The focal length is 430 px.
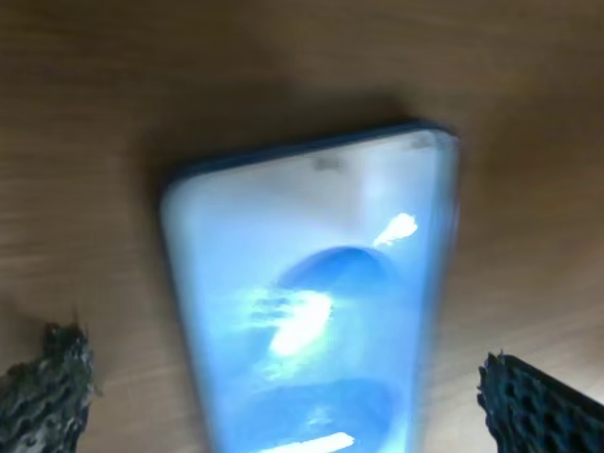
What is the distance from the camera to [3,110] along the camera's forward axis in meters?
0.074

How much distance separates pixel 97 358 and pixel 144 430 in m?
0.029

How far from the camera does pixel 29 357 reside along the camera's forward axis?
9.4cm

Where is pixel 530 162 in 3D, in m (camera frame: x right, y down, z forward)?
(0.080, -0.022, 0.149)

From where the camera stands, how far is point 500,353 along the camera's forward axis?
0.627ft

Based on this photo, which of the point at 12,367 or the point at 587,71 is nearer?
the point at 12,367

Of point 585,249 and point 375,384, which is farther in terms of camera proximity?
point 585,249

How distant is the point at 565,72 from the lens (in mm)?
140

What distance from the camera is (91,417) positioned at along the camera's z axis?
0.351 feet

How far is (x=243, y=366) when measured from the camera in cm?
12.4

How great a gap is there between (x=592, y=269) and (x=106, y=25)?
224mm

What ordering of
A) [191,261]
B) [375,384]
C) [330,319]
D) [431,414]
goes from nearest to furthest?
[191,261] < [330,319] < [375,384] < [431,414]

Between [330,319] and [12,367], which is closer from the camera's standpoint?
[12,367]

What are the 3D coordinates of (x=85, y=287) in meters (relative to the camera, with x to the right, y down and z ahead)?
(-0.048, 0.014, 0.094)

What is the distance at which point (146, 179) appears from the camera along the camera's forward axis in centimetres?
9.1

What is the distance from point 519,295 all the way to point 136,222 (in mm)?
159

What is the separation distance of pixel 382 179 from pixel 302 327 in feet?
0.163

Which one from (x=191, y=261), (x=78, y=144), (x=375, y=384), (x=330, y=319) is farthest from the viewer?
(x=375, y=384)

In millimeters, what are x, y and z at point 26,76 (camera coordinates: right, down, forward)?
(-49, -27, 74)

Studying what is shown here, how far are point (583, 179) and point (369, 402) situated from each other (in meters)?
0.122

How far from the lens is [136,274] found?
3.86 inches

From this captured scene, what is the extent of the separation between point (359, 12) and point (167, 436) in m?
0.124

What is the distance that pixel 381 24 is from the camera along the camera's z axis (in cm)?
10.2
